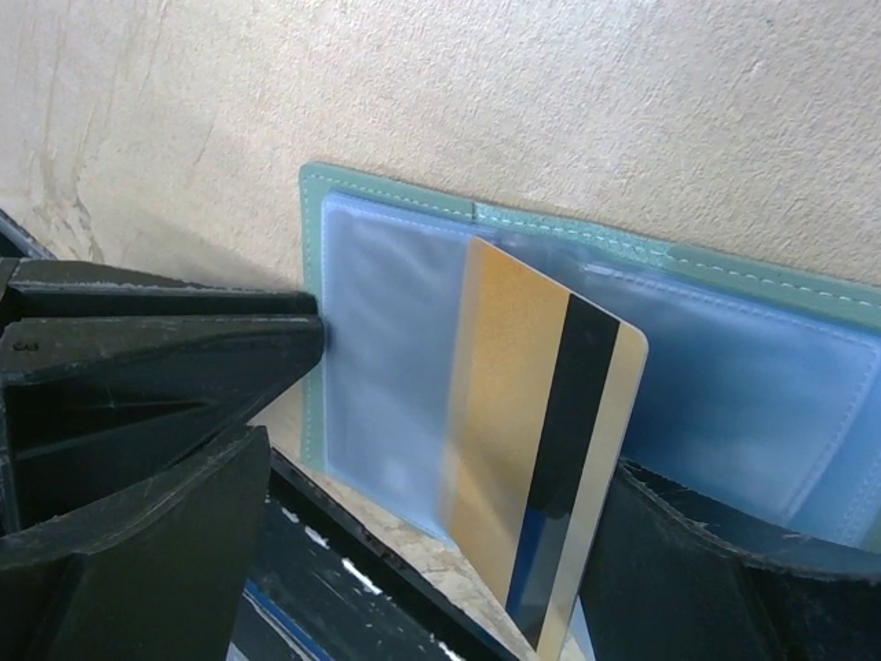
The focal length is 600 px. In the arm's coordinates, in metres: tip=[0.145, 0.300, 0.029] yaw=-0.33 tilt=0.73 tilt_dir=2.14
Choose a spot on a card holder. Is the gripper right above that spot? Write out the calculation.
Card holder: pixel (807, 416)
Spot straight below the gripper: (439, 420)
Gap right in the image ~ 0.079 m
Gap up in the image ~ 0.022 m
Image right, in the arm's axes = (cos(yaw), sin(yaw)) = (cos(-0.33), sin(-0.33)) = (0.946, -0.324)
Image up, in the arm's axes = (-sin(yaw), cos(yaw)) = (0.324, 0.946)
Move = gap right * image right + gap up * image up = 0.079 * (0.946, -0.324) + 0.022 * (0.324, 0.946) = (0.082, -0.005) m
Goal = tip + move = (0.145, 0.300) + (0.082, -0.005) = (0.227, 0.295) m
Length of the move = sqrt(0.082**2 + (-0.005)**2) = 0.082 m
Lined up (within 0.02 m)? 0.082 >= 0.02, so no
